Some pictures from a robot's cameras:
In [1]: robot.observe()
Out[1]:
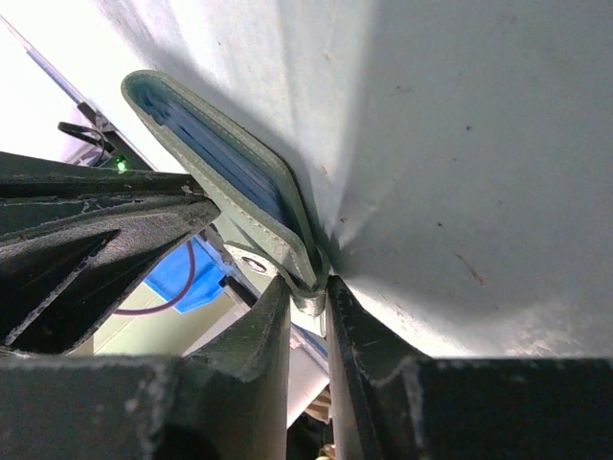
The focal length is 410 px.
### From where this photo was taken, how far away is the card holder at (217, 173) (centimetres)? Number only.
11.7

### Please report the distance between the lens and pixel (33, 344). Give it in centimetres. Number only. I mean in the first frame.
14.0

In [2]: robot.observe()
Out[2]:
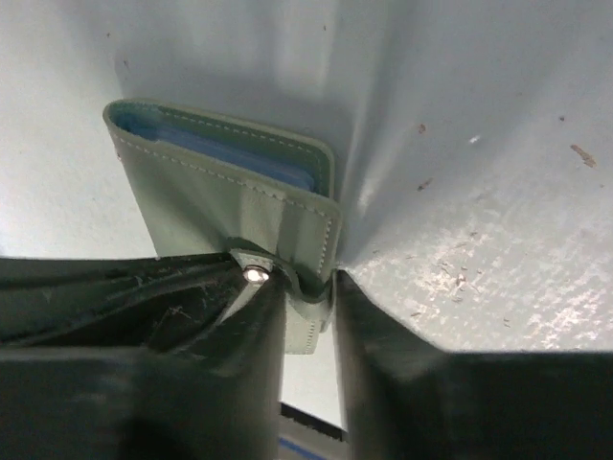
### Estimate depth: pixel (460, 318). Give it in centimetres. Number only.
14.2

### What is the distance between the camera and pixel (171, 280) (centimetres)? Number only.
12.3

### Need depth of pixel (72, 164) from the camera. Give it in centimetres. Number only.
15.8

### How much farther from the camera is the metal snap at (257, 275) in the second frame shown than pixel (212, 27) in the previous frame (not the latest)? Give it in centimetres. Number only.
5.7

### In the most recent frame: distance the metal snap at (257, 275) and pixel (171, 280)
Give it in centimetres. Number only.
2.8

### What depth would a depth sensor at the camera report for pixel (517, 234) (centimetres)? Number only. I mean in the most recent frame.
10.8

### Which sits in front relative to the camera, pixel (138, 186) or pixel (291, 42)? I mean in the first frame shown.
pixel (291, 42)

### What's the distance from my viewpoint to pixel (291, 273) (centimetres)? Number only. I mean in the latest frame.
13.2

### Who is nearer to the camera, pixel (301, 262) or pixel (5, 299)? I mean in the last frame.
pixel (5, 299)

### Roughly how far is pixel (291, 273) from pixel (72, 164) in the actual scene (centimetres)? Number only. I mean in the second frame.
9.6

